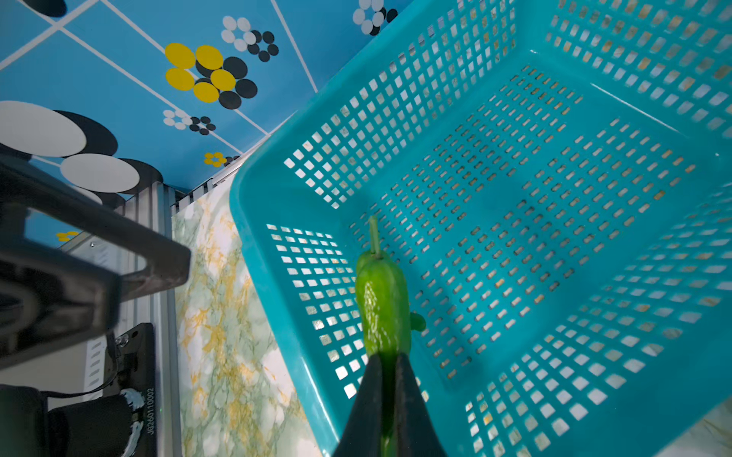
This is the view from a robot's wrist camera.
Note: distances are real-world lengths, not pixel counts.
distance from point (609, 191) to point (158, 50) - 47.2 centimeters
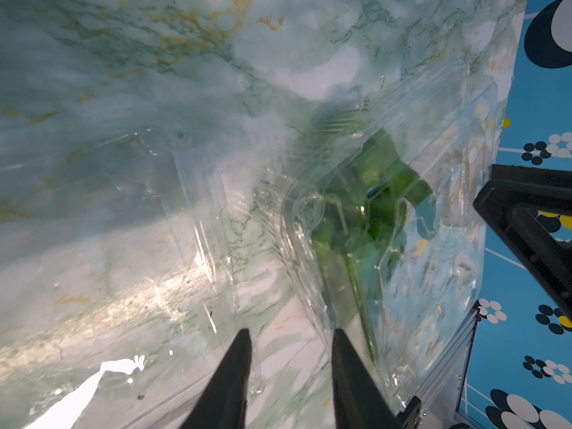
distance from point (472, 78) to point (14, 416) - 38.9 centimeters
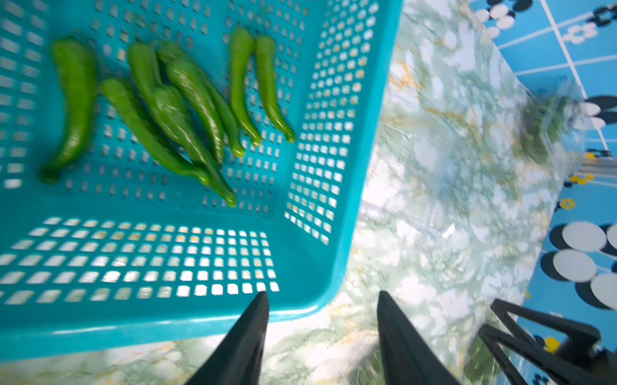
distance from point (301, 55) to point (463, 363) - 67.7 centimeters
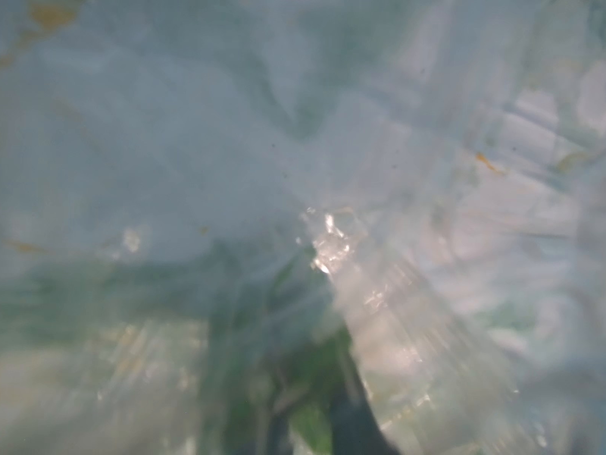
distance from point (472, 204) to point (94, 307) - 12.3 centimeters
